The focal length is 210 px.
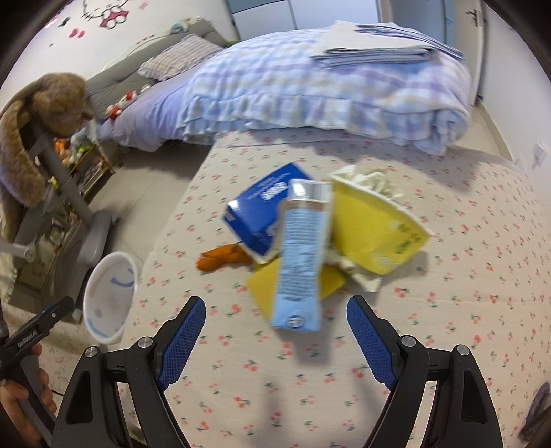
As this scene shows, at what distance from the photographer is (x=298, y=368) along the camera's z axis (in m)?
0.19

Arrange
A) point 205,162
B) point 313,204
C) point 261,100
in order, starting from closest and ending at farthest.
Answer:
point 313,204 → point 261,100 → point 205,162

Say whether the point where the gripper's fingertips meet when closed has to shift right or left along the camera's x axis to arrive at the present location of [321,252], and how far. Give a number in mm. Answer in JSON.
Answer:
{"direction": "right", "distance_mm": 31}

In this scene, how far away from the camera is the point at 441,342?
163mm

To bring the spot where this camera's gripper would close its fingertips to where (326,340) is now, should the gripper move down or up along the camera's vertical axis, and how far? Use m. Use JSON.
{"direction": "down", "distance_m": 0.065}

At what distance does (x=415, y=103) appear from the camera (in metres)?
0.21

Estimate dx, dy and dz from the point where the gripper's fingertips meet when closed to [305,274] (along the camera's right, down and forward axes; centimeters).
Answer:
(1.8, -1.4, 1.7)

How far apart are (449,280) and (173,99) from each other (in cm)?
90.4

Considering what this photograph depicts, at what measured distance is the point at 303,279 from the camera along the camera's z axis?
5.74 inches

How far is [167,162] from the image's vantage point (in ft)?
3.44

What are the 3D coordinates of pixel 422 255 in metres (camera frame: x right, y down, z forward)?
(0.179, 0.016, 0.218)

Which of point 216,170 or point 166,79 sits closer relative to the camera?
point 216,170

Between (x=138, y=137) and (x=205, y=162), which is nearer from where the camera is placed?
(x=205, y=162)

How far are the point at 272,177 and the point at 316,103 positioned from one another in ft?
0.58

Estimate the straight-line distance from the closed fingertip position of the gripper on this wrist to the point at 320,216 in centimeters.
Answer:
7.0

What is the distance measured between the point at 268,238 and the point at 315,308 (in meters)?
0.09

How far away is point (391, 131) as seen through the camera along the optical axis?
0.27 meters

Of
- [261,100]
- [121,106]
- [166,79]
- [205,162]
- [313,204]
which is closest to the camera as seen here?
[313,204]

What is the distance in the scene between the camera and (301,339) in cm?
20.7

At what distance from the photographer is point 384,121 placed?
26.2 cm

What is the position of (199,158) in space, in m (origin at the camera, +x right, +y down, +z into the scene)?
(-0.396, -0.429, 0.971)

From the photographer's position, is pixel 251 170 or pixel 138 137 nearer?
pixel 251 170

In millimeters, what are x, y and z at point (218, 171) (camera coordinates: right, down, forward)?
(-110, -134, 373)

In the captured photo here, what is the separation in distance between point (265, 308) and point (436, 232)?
0.783ft

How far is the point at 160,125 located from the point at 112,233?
61.0 centimetres

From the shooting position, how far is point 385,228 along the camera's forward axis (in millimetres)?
178

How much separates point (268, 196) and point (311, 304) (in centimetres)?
12.3
